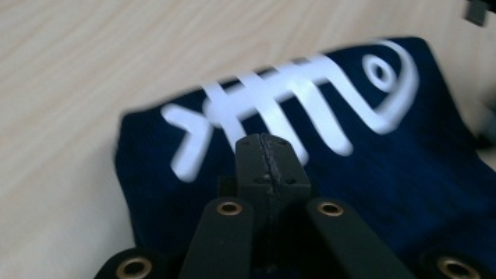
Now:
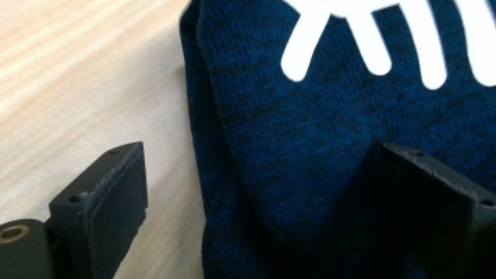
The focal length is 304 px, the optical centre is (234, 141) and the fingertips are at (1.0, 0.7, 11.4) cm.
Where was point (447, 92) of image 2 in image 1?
[314, 166]
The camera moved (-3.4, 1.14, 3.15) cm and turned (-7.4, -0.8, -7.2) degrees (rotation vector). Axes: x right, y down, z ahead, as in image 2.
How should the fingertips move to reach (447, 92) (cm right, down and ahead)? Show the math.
In image 1: (314, 166)
Lens distortion: small
With the camera's turn undone = (314, 166) rotated by (7.4, 0.8, 7.2) degrees = (317, 137)
Parallax in x = 317 − 447 = -130 px
Pixels from centre = 317 − 234 = 83 px
Depth = (focal length × move right − pixels from centre × move ahead) ÷ parallax = (304 × (-3.4) − 83 × 3.15) ÷ (-130) = (-1033.6 − 261.45) ÷ (-130) = -1295.05 ÷ (-130) = 10.0 cm
Right of the camera ≈ 7.2 cm
Down from the camera ≈ -1.6 cm
From the fingertips = (right, down, depth) − fingertips = (7.2, -1.6, 10.0) − (1.0, 0.7, 11.4) = (6.2, -2.3, -1.4) cm
If I closed now, would that point be between the fingertips? no
